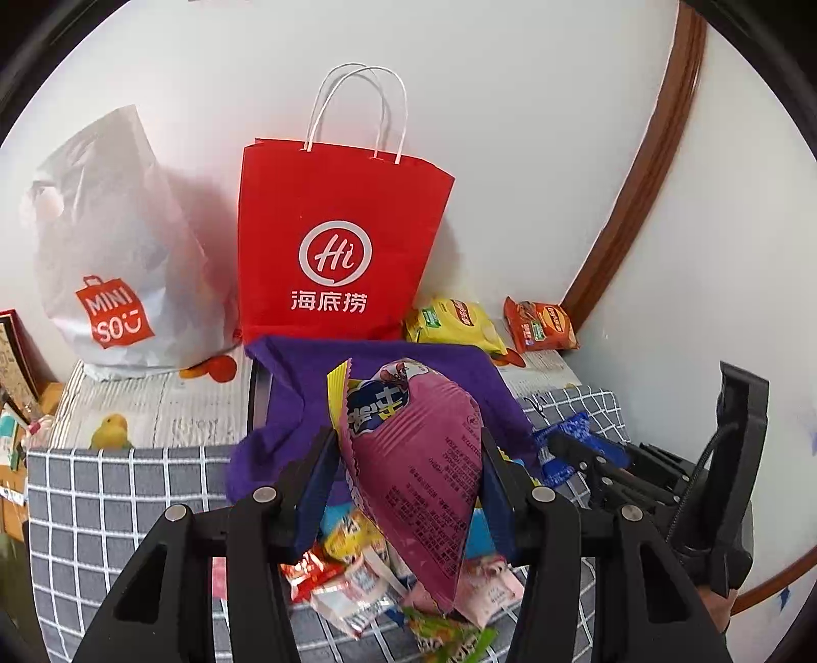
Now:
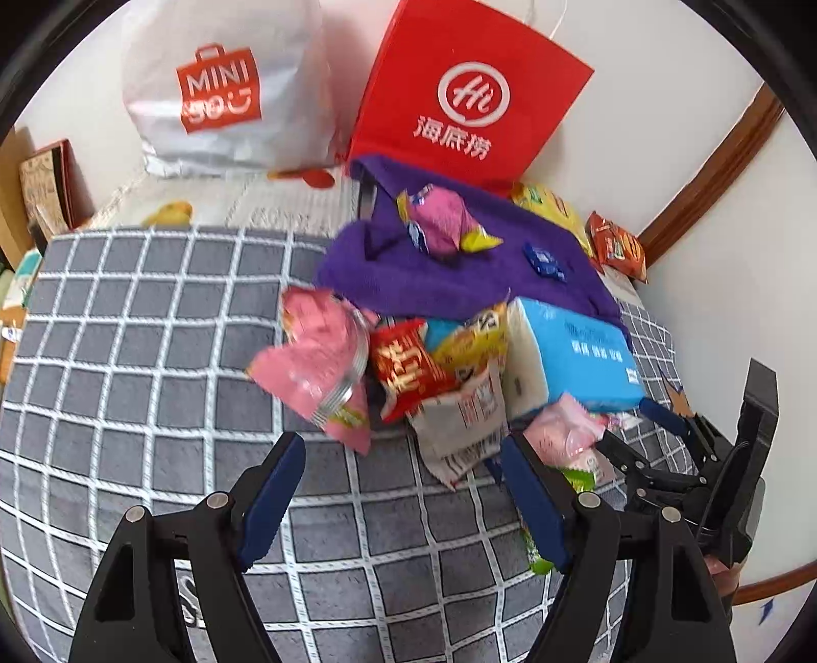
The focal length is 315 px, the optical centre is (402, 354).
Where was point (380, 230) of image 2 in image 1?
[272, 431]
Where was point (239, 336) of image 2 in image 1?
hidden
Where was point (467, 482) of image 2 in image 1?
[371, 630]
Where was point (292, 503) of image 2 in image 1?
hidden
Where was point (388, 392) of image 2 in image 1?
[290, 583]
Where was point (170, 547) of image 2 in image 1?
on the gripper
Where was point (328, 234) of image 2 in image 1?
[234, 438]
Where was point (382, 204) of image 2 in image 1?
[276, 391]
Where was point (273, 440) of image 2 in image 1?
[225, 616]
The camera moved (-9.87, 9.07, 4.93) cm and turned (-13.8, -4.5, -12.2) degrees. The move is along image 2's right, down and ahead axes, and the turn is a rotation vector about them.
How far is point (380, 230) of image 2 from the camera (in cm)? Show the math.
Match in image 1: (272, 431)
Lens distortion: too large to triangulate
Estimated depth ≈ 27.0 cm
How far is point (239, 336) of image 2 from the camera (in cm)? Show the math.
Match in image 1: hidden, so can't triangulate
Estimated depth ≈ 19.1 cm
